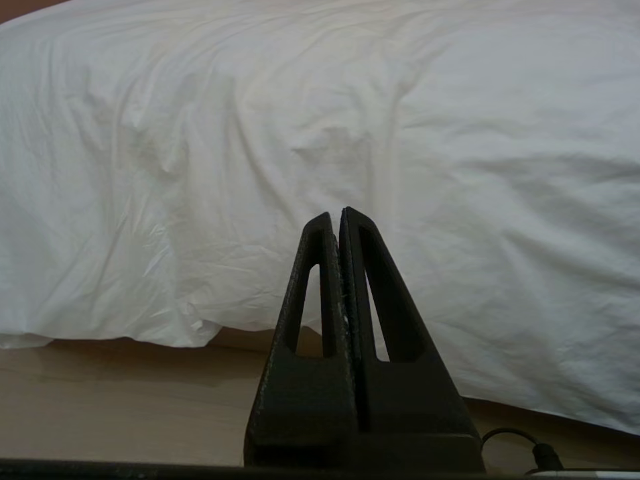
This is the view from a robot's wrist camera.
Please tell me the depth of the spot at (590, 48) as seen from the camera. 52 cm
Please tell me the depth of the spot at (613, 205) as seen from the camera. 47 cm
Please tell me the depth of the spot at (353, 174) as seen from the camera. 51 cm
